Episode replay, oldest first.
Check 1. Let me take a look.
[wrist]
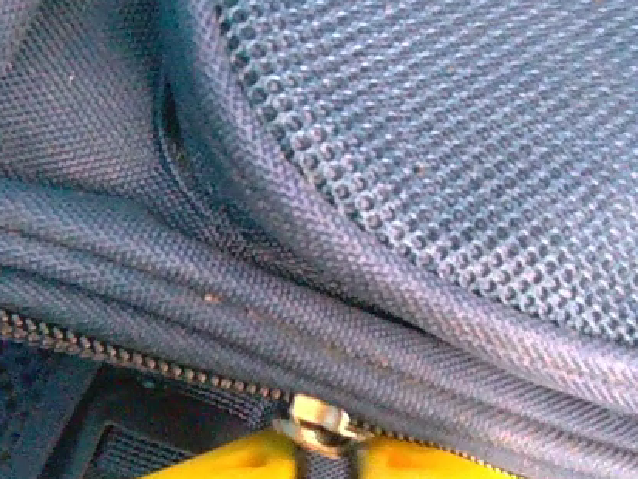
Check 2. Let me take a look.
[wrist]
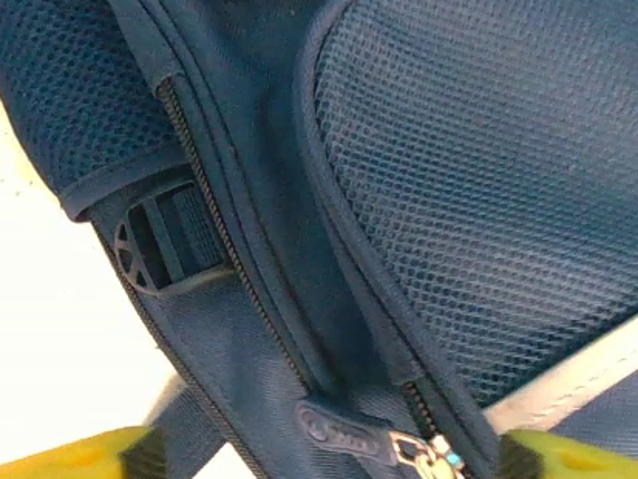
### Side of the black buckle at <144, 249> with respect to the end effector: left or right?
left

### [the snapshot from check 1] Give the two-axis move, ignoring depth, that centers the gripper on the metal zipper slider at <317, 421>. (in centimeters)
left 0.1 cm; up 1.6 cm

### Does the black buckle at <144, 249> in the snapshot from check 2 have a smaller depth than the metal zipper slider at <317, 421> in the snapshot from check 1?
no

